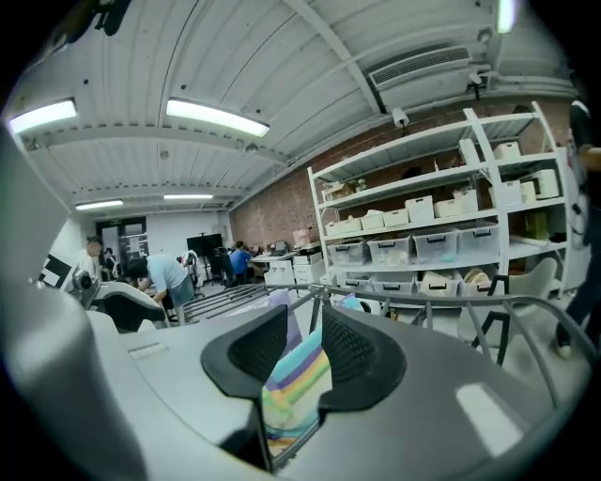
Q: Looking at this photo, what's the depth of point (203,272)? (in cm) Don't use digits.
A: four hundred thirty-five centimetres
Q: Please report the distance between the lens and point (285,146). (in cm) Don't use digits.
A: two hundred fifty-two centimetres
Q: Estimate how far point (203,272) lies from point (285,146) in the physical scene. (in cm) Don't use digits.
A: four hundred eighty centimetres
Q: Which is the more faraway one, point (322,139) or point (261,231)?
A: point (261,231)
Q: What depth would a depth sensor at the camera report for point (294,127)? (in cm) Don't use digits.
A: two hundred one centimetres
